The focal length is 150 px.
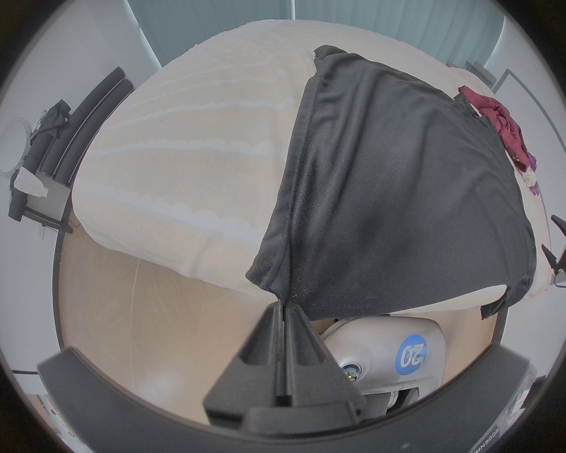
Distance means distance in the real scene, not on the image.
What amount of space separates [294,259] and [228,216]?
0.198ft

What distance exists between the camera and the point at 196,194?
0.123m

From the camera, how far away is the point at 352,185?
119 millimetres

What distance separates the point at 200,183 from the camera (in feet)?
0.414

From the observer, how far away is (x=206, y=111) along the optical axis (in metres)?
0.158

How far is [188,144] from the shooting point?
0.141 metres

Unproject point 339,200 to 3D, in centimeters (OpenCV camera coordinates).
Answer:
(4.6, -2.0, 11.6)

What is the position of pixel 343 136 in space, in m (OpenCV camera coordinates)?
(0.057, -0.083, 0.123)

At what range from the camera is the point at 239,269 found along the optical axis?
0.385 ft

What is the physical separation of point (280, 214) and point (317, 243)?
0.035 meters

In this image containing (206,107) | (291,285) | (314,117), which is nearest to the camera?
(291,285)

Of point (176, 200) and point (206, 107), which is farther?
point (206, 107)

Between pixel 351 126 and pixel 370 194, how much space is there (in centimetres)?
7.1

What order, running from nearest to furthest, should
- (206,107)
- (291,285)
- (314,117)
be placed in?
(291,285) → (314,117) → (206,107)

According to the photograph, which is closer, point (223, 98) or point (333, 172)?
point (333, 172)

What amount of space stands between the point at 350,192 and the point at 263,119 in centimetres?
11.8

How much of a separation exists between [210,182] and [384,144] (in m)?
0.171

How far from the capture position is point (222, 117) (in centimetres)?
15.1

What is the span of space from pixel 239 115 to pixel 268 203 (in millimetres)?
121

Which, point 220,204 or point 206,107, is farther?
point 206,107

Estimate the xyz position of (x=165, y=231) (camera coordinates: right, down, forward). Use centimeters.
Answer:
(-10.8, 0.5, 12.2)

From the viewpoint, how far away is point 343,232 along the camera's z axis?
0.116 m

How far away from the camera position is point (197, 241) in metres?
0.119
